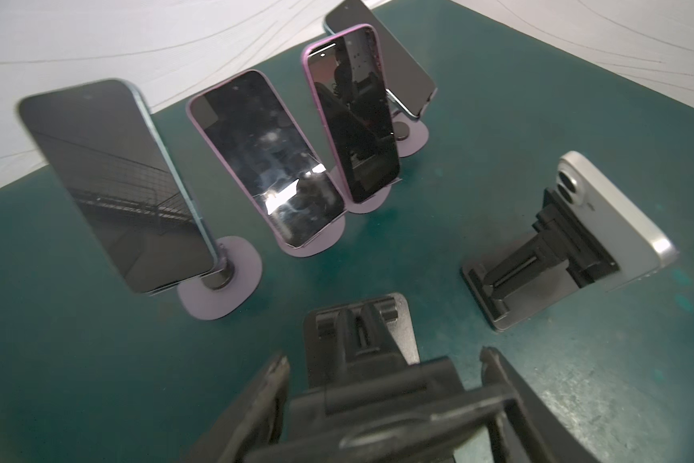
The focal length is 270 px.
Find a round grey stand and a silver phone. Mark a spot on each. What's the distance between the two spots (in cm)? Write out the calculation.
Round grey stand: pixel (209, 304), depth ≈ 27.8 cm
Silver phone: pixel (640, 247), depth ≈ 13.6 cm
Offset across the image ≈ 31.4 cm
Depth offset = 27.8 - 13.6 = 14.2 cm
Total distance = sqrt(offset across the image^2 + depth offset^2) = sqrt(31.4^2 + 14.2^2) = 34.5 cm
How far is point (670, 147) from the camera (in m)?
0.386
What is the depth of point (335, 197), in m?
0.270
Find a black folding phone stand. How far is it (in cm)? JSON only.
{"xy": [383, 409], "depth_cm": 6.9}
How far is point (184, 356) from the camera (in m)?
0.256
